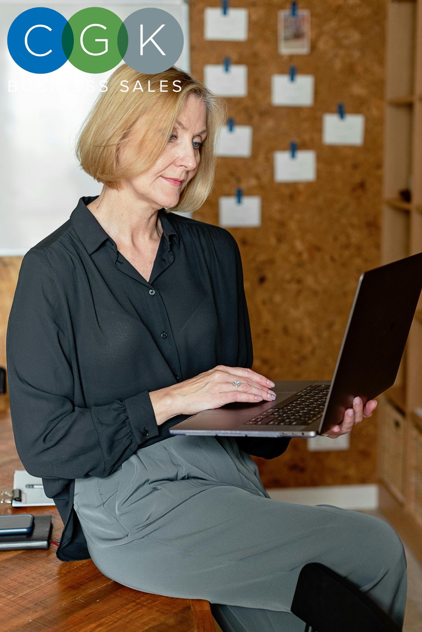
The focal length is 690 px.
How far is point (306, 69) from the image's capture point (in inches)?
120

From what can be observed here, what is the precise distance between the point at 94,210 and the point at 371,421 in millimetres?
2203

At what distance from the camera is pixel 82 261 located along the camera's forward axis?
1517 millimetres

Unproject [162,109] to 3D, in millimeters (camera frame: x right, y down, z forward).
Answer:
(-110, -466, 1552)

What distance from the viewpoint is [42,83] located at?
2.84 metres

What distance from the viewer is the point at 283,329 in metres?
3.26

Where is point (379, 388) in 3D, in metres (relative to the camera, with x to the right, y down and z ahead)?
(0.36, 0.16, 1.48)

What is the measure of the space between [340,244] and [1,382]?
5.39 feet

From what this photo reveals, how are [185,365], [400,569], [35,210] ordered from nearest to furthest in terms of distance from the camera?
[400,569], [185,365], [35,210]

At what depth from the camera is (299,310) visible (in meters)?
3.25

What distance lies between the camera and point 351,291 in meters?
3.27

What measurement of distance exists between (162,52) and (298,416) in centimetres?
203

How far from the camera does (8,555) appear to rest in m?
1.54

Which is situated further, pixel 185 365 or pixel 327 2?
pixel 327 2

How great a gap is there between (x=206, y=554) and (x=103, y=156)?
2.96ft

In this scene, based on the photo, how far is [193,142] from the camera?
5.45 ft

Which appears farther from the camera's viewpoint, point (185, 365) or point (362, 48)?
point (362, 48)

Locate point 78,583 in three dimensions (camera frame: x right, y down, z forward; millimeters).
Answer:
(-274, 551, 1417)

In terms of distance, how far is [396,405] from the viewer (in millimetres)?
3201

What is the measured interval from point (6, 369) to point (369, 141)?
1.92m

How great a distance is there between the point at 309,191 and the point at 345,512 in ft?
6.84

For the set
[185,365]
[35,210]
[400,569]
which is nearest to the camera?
[400,569]

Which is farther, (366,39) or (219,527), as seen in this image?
(366,39)
